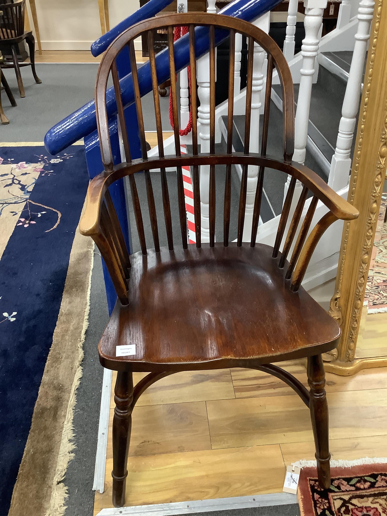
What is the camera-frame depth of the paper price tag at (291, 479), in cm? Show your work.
Opposite edges: (294, 465), (289, 493)
Real span across the view ≈ 7.4 cm
Span in the image = √((294 − 289)² + (493 − 465)²) = 28 px
Focal length ≈ 410 px
Depth = focal length × real span ÷ span in the image = 410 × 7.4 ÷ 28 = 108.4 cm
